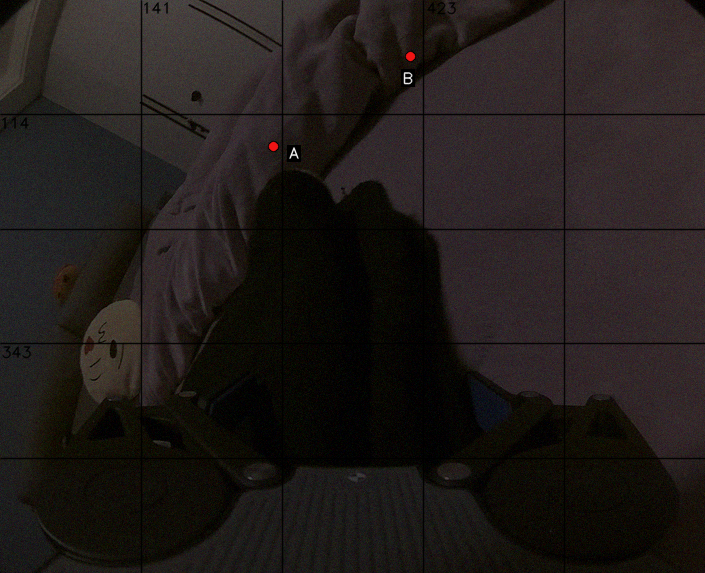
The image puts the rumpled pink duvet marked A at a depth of 36.2 centimetres.
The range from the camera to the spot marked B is 27.9 centimetres.
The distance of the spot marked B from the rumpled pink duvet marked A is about 19.3 centimetres.
